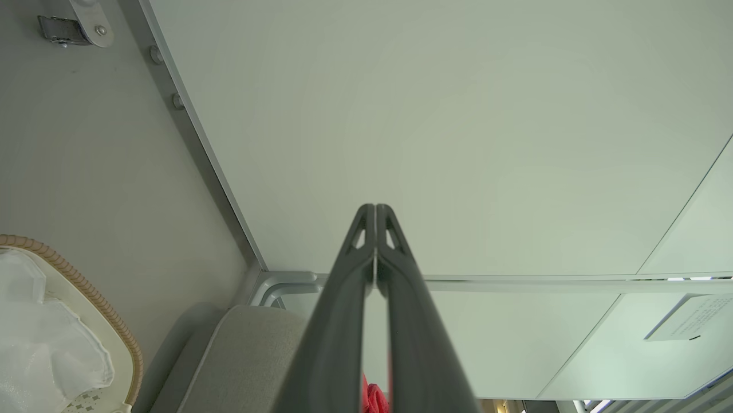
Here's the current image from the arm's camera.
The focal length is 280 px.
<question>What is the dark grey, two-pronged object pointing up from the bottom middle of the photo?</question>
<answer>The gripper's fingers</answer>
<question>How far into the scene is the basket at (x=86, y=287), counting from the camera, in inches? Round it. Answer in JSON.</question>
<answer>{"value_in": 12}</answer>
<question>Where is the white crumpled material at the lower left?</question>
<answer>It is inside the basket with the tan braided rim.</answer>
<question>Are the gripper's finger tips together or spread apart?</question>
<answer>Together</answer>
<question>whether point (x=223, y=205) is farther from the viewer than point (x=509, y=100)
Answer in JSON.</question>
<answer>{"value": true}</answer>
